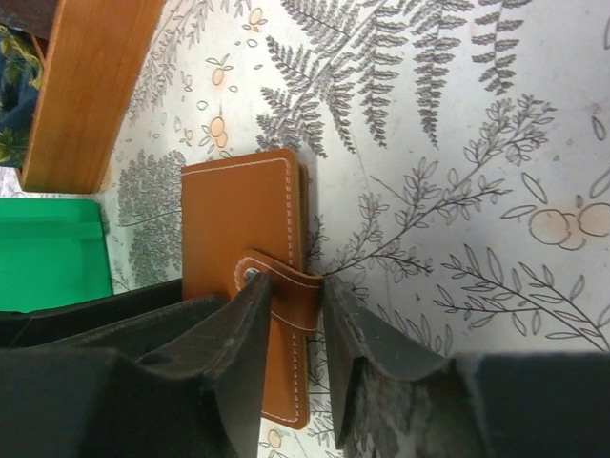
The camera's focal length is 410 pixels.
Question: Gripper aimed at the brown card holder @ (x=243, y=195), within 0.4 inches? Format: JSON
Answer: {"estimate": false}

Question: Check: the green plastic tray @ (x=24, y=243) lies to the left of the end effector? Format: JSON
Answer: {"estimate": true}

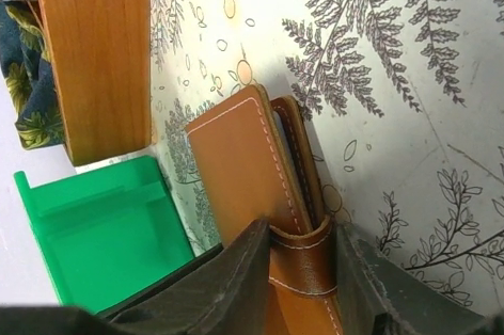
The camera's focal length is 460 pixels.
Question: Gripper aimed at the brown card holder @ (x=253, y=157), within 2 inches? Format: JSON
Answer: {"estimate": true}

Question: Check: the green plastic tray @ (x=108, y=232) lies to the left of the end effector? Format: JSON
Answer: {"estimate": true}

